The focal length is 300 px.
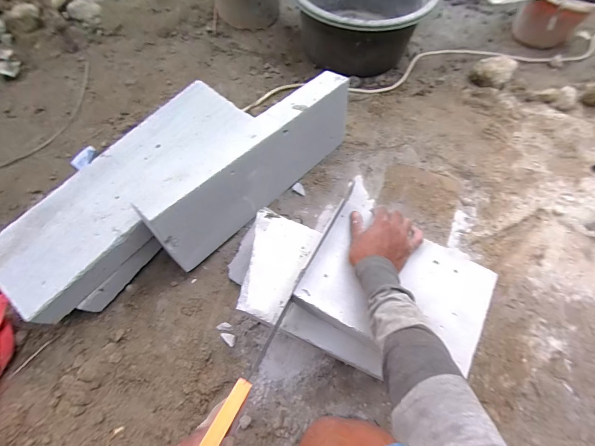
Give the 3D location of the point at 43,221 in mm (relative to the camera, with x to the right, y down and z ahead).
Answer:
(-518, -2, 615)

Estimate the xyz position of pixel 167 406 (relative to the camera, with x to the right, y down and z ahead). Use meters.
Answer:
(-0.255, 0.361, 0.593)

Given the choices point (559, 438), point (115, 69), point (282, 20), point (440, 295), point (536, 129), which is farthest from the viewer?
point (282, 20)

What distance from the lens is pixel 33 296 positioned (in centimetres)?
56.0

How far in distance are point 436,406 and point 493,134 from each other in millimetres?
912

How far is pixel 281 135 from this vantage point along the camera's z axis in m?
0.694

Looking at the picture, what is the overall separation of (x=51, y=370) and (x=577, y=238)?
4.093ft

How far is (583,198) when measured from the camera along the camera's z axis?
2.654 ft

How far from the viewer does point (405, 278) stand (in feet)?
1.608

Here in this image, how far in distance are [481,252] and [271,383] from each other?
1.875 ft

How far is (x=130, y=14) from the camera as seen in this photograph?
119.4 cm

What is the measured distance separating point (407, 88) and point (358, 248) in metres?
0.845

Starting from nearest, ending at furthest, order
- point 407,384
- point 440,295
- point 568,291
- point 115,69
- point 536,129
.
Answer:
1. point 407,384
2. point 440,295
3. point 568,291
4. point 536,129
5. point 115,69

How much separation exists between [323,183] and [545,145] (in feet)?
2.235

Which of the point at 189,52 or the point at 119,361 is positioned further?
the point at 189,52

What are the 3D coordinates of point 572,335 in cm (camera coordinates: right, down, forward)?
(59.7, 24.5, 65.4)

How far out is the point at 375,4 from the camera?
1298 mm

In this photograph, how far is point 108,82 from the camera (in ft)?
3.394

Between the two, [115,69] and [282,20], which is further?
[282,20]

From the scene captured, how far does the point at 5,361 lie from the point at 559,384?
1.134 m

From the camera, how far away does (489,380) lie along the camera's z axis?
2.025 feet

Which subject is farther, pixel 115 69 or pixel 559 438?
pixel 115 69

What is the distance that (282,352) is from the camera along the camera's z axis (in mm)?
647
